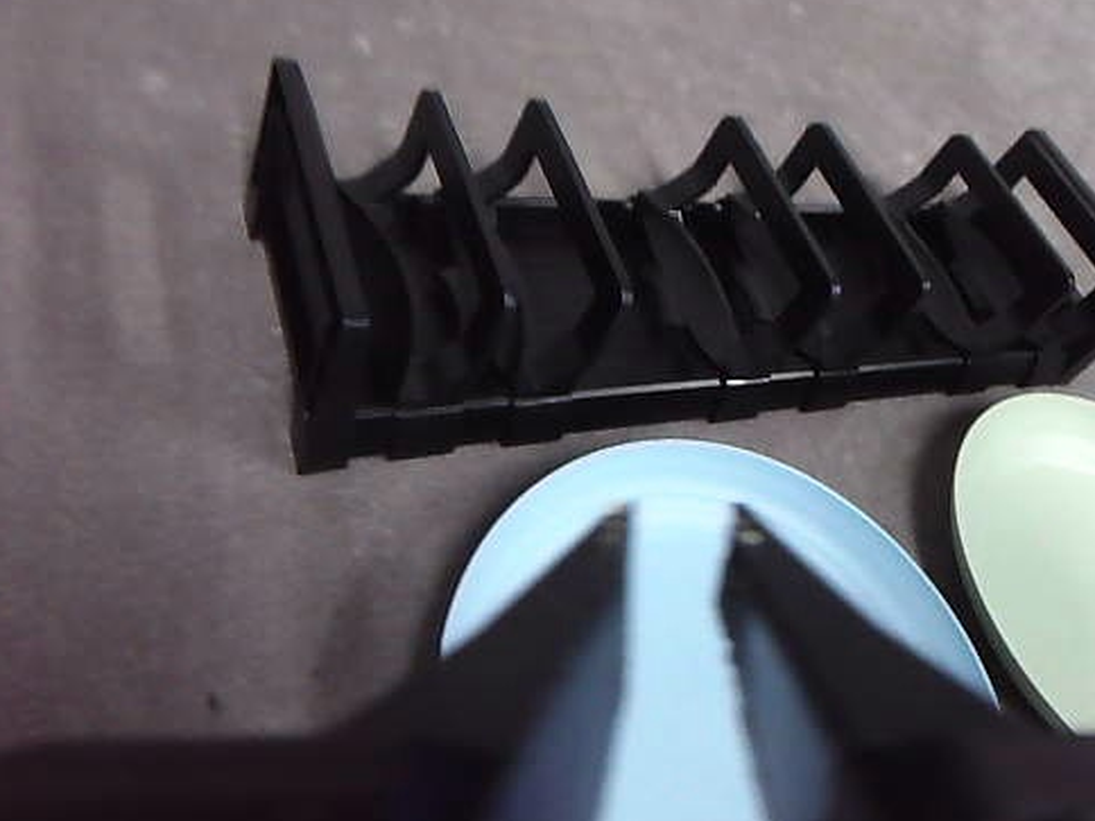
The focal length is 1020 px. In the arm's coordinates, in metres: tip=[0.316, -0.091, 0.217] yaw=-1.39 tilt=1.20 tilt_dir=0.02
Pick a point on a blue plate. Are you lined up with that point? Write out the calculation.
Blue plate: pixel (709, 625)
Spot straight below the gripper: below the image
Gap right in the image ≈ 0.091 m
Gap up in the image ≈ 0.116 m
Image right, in the arm's axes = (cos(yaw), sin(yaw)) = (cos(-1.39), sin(-1.39)) = (0.180, -0.984)
Image up, in the arm's axes = (-sin(yaw), cos(yaw)) = (0.984, 0.180)
Move = gap right × image right + gap up × image up = 0.091 × (0.180, -0.984) + 0.116 × (0.984, 0.180) = (0.131, -0.069) m
Goal = tip + move = (0.316, -0.091) + (0.131, -0.069) = (0.447, -0.160) m
Distance to move = √(0.131² + (-0.069)²) = 0.148 m
Lined up (within 0.02 m)? 0.148 ≥ 0.02, so no
